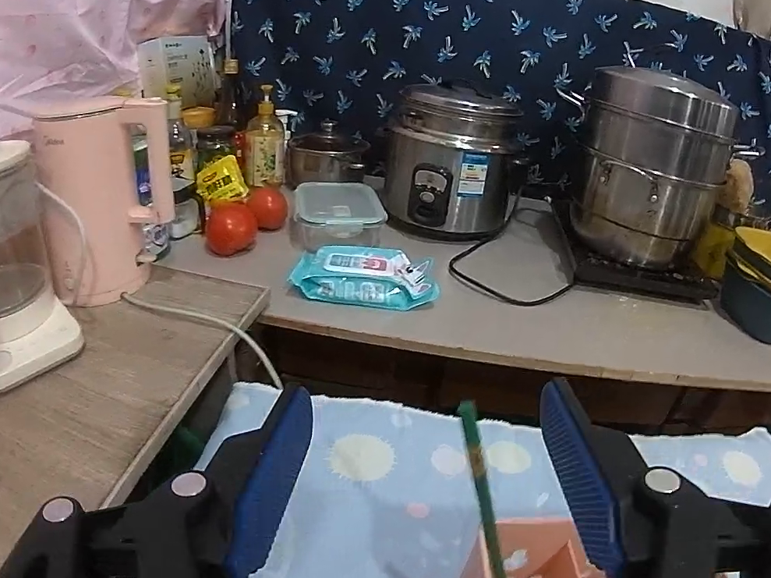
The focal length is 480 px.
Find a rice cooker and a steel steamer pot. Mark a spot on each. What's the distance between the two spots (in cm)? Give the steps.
Rice cooker: at (454, 170), depth: about 80.5 cm
Steel steamer pot: at (652, 161), depth: about 69.0 cm
Gap across the image: about 31.3 cm
Depth gap = 80.5 - 69.0 = 11.5 cm
Distance = sqrt(gap across the image^2 + depth gap^2) = sqrt(31.3^2 + 11.5^2) = 33.3 cm
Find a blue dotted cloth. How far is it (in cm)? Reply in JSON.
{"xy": [375, 544], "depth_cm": 34.3}
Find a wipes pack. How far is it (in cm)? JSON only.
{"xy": [366, 278], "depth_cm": 64.2}
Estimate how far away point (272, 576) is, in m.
0.296
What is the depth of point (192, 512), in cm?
6.6
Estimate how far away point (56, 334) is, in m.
0.401
